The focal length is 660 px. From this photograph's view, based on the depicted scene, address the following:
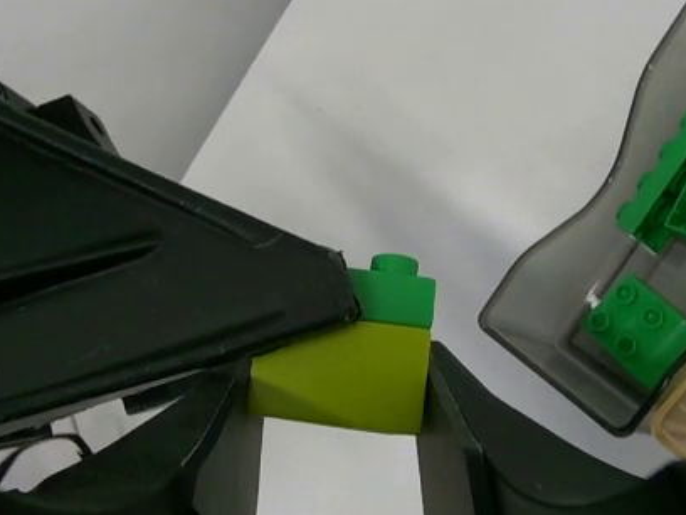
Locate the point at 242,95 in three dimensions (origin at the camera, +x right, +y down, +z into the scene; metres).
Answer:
(-0.089, -0.144, 0.591)

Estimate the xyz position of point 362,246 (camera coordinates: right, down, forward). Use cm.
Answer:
(1.3, -0.7, 43.7)

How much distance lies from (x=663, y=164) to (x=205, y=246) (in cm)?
23.2

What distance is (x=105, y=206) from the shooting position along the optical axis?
117mm

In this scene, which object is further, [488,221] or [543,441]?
[488,221]

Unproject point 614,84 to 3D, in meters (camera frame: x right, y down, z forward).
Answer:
(0.142, -0.090, 0.344)

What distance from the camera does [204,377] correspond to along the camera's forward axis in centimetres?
11.6

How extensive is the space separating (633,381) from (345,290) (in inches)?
8.95

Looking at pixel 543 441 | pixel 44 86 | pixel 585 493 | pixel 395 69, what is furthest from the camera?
pixel 44 86

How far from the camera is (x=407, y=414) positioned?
12.0 centimetres

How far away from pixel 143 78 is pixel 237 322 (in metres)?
0.592

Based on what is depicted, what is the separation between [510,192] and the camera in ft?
1.214

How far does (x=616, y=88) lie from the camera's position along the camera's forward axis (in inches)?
13.49

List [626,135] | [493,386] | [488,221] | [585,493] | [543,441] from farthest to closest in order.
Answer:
[488,221] > [493,386] > [626,135] > [543,441] > [585,493]

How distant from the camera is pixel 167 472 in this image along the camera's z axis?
77 mm

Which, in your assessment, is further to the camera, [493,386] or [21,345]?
[493,386]

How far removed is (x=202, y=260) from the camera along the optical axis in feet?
0.376

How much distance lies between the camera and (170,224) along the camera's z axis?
11.6 cm

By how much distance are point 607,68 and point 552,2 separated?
2.51 inches

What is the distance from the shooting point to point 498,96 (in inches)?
15.53

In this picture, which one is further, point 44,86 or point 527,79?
point 44,86

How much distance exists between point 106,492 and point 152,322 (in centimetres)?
4.8

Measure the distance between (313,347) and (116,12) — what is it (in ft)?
1.883
